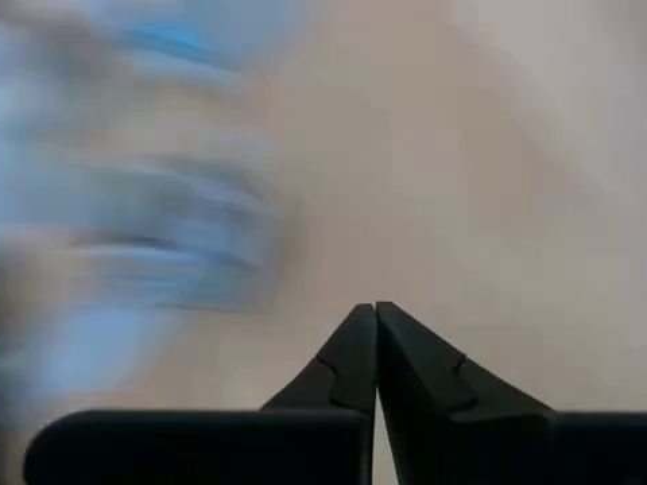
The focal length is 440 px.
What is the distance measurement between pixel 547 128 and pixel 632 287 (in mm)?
86

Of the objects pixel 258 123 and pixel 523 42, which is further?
pixel 258 123

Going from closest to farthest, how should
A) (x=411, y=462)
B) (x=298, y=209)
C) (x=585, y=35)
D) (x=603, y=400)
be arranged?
1. (x=411, y=462)
2. (x=603, y=400)
3. (x=585, y=35)
4. (x=298, y=209)

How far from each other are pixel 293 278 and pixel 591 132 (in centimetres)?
18.0

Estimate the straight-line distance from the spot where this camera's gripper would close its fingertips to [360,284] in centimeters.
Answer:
14.4

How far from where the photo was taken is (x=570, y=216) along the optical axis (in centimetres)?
20.6

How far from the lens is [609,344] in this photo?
0.620 ft

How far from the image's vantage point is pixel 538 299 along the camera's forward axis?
20.6 cm

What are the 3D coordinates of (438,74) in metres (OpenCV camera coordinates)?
(0.067, -0.098, 0.255)

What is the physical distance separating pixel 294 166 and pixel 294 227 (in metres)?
0.042

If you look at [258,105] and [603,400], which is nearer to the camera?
[603,400]

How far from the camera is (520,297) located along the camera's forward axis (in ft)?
0.690

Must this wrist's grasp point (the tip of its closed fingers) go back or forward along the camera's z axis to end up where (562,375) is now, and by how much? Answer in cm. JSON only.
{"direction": "forward", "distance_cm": 8.6}

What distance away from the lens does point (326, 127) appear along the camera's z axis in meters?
0.286

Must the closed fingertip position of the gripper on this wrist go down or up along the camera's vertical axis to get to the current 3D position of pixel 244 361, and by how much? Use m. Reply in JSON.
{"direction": "down", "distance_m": 0.057}

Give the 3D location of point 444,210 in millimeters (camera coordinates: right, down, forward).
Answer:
(66, -17, 237)

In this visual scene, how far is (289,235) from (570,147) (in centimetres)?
16.6

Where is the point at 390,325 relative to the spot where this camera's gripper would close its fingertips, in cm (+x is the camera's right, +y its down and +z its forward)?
(0.2, -0.2, -1.9)

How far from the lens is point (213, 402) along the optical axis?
0.941 ft

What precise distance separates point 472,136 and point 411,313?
102 mm

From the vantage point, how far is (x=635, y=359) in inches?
7.23

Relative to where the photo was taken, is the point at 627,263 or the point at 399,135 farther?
the point at 399,135

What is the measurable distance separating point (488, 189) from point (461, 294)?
0.057 m

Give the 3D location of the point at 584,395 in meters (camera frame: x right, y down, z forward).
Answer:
(0.115, 0.068, 0.190)

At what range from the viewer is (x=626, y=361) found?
185 mm

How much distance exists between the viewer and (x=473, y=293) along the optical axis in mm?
221

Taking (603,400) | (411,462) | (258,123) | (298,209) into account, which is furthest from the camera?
(258,123)
